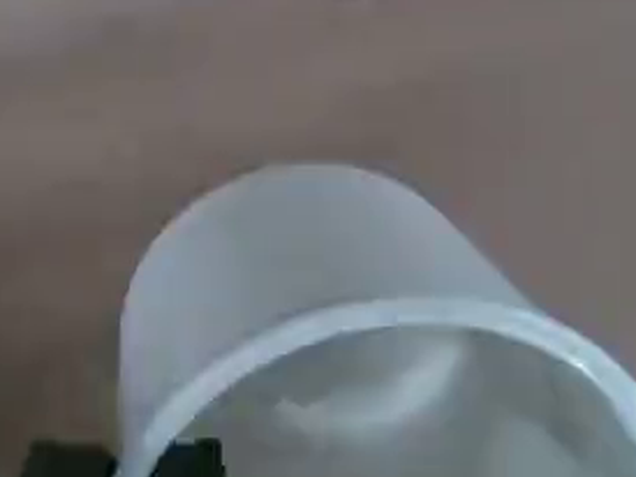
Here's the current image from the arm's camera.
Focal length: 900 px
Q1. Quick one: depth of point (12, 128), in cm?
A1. 45.2 centimetres.

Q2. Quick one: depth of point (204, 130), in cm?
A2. 47.2 centimetres.

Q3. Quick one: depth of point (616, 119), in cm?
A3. 51.3 centimetres.

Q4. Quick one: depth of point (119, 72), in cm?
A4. 45.2 centimetres.

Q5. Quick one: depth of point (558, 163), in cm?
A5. 51.7 centimetres.

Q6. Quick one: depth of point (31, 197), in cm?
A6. 46.7 centimetres.

